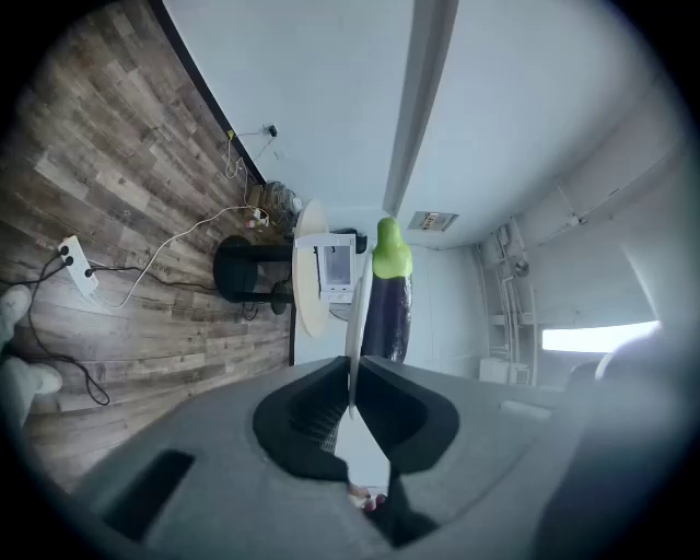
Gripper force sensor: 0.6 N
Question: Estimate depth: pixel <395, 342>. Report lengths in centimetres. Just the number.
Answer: 12.2

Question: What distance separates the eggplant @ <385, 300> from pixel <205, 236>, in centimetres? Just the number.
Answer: 130.5

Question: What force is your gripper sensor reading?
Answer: The gripper force sensor reads 0.6 N.

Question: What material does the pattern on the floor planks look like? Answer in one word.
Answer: Wood

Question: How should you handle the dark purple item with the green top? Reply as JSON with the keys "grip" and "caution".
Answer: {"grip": "gentle but steady, around the body", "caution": "avoid squeezing hard enough to bruise or dent it"}

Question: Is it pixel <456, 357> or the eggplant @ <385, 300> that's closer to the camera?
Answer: eggplant @ <385, 300>

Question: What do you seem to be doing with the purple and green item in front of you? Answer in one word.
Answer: Grasping

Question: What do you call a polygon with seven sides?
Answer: A heptagon

